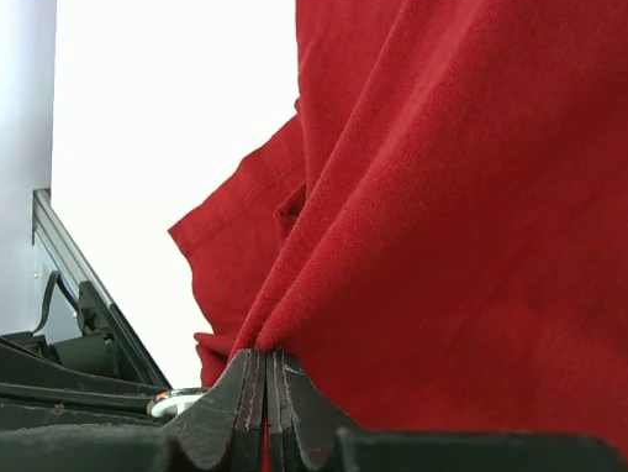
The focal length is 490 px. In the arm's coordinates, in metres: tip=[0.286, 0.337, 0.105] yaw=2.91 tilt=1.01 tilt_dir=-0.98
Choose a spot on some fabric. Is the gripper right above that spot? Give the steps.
Fabric: pixel (446, 236)
Going straight down, the gripper lands at: (432, 285)
Error right in the picture ≈ 0.034 m
Error up in the picture ≈ 0.032 m
Picture right, in the arm's axes = (cos(yaw), sin(yaw)) = (cos(2.91), sin(2.91)) = (-0.973, 0.230)
Picture up, in the arm's axes = (-sin(yaw), cos(yaw)) = (-0.230, -0.973)
Move = error right × picture right + error up × picture up = 0.034 × (-0.973, 0.230) + 0.032 × (-0.230, -0.973) = (-0.040, -0.023) m
Target = tip + move = (0.286, 0.337) + (-0.040, -0.023) = (0.246, 0.314) m
Distance to move = √((-0.040)² + (-0.023)²) = 0.046 m
Lined up (within 0.02 m)? 0.046 ≥ 0.02, so no
